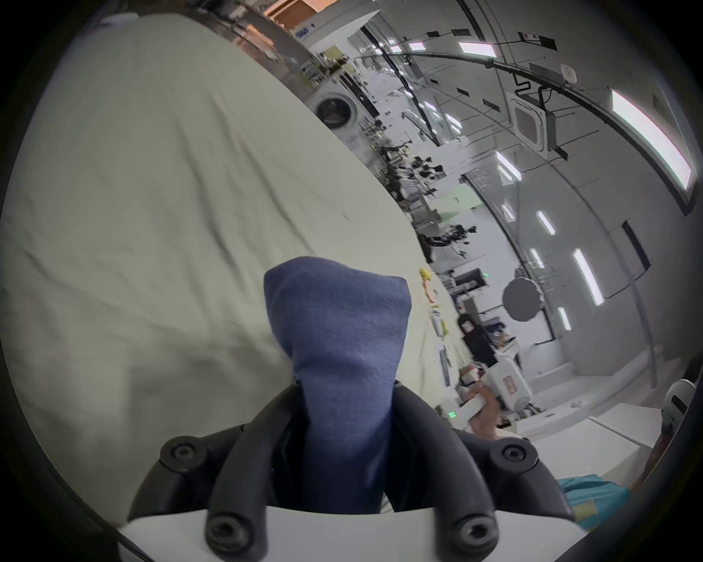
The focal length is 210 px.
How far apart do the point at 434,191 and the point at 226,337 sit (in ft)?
27.246

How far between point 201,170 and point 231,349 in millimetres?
213

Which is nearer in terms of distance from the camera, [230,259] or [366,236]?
[230,259]

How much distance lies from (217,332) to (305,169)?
1.271 feet

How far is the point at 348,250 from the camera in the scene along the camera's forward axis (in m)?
0.445

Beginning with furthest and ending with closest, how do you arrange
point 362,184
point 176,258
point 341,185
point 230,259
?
1. point 362,184
2. point 341,185
3. point 230,259
4. point 176,258

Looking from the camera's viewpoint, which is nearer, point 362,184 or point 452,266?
point 362,184

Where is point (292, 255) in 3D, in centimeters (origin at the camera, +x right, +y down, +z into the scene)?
(-8.7, -3.8, 29.0)

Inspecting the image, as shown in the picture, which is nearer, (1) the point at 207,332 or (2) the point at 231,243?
(1) the point at 207,332

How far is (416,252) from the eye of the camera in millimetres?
1173

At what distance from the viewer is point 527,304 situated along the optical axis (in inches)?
114.69

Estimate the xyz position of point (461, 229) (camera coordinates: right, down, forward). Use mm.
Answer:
(2501, -1181, 4222)

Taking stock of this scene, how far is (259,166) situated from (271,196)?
0.063 m

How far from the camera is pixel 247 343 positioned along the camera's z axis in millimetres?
188

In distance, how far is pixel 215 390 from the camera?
139mm

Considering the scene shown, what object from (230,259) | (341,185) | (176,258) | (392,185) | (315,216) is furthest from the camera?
(392,185)

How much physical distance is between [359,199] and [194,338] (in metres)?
0.617

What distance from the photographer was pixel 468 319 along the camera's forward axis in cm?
41.1

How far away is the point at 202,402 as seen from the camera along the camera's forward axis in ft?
0.409

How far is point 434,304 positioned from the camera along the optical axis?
1051 millimetres

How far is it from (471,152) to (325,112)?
21.987 feet

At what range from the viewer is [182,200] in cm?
16.1

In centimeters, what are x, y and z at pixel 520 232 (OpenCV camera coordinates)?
(669.4, -193.4, 636.5)
